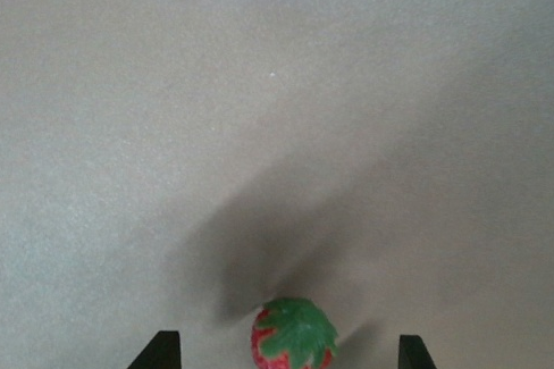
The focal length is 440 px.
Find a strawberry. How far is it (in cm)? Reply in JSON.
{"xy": [294, 335], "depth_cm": 14.9}
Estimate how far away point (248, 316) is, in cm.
17.4
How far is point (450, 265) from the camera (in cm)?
17.3
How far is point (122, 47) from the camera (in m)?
0.150
